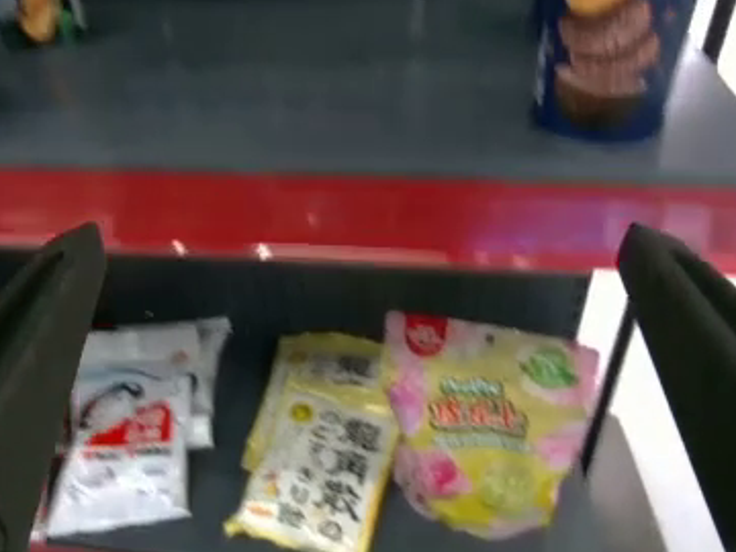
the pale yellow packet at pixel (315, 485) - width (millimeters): 121
